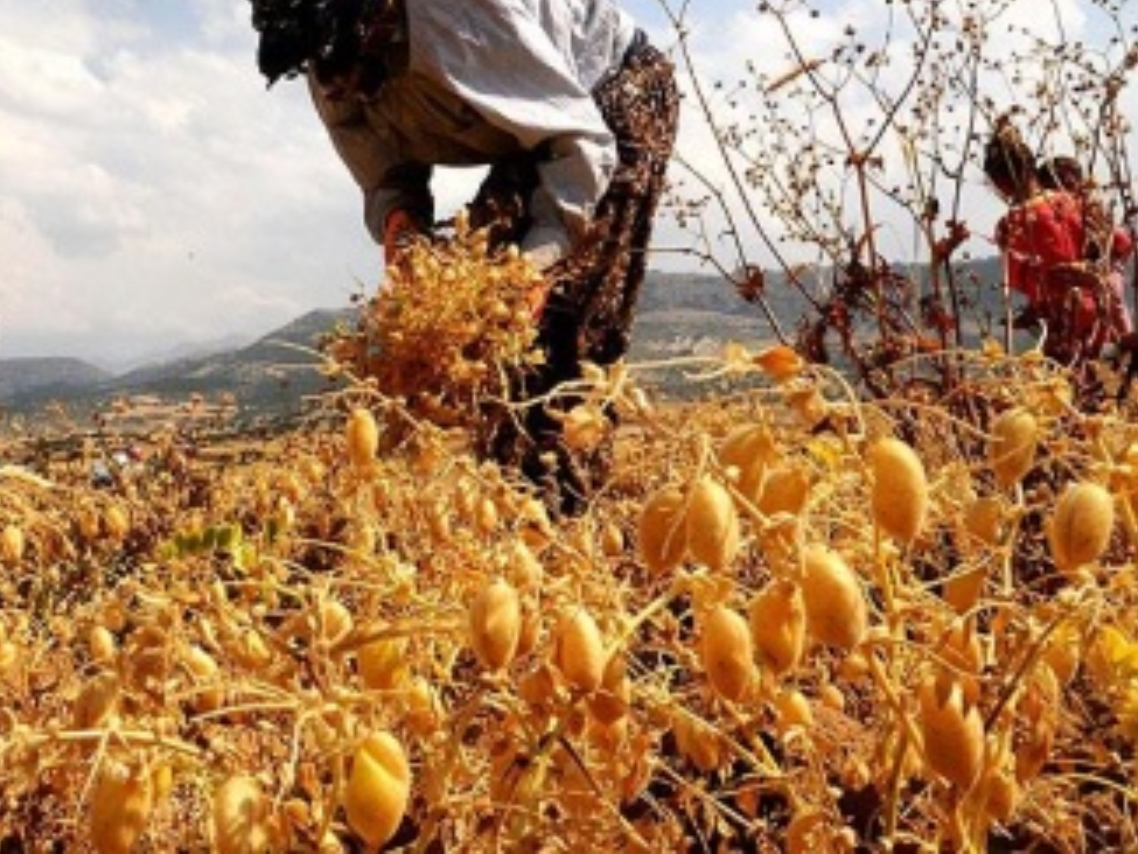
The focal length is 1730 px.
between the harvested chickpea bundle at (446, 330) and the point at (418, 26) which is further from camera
the point at (418, 26)
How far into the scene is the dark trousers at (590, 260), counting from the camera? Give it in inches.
131.7 inches
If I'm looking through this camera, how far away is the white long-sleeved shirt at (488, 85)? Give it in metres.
3.237 metres
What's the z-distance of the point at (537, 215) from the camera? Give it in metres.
3.255 metres
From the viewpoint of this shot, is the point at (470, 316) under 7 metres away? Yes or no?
yes
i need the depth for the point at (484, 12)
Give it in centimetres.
321.0 centimetres
